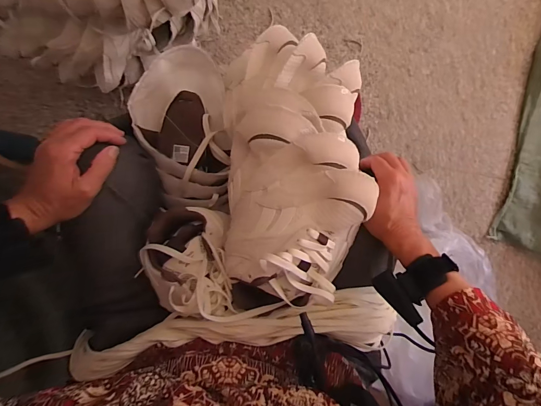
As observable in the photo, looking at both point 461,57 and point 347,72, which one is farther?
point 461,57

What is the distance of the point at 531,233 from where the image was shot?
89.3 centimetres

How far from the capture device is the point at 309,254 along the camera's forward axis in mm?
376

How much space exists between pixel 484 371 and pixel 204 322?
0.303 meters

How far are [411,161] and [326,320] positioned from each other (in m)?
0.600

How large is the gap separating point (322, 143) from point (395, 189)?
114mm

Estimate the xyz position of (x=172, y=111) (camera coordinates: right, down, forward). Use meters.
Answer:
(-0.146, -0.137, 0.504)

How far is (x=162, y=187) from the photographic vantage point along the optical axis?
0.482 meters

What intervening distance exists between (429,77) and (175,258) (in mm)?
812

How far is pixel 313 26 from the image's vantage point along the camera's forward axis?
83.2 centimetres

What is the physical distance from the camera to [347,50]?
847 mm

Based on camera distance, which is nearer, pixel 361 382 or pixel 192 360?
pixel 192 360

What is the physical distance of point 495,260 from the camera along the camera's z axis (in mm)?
922

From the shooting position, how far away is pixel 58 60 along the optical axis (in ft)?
2.057

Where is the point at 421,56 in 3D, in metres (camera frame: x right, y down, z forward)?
(0.397, -0.384, 0.864)

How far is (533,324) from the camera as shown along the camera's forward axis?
0.951 metres

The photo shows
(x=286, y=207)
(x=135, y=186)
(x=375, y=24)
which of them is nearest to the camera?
(x=286, y=207)

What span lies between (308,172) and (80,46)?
49.2cm

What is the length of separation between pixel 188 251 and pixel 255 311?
113mm

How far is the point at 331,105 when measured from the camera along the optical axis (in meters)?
0.374

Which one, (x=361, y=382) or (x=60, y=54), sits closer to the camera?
(x=361, y=382)

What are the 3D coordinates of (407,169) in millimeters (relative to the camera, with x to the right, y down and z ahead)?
(182, -44, 437)

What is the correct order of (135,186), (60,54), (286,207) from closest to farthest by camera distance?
(286,207)
(135,186)
(60,54)
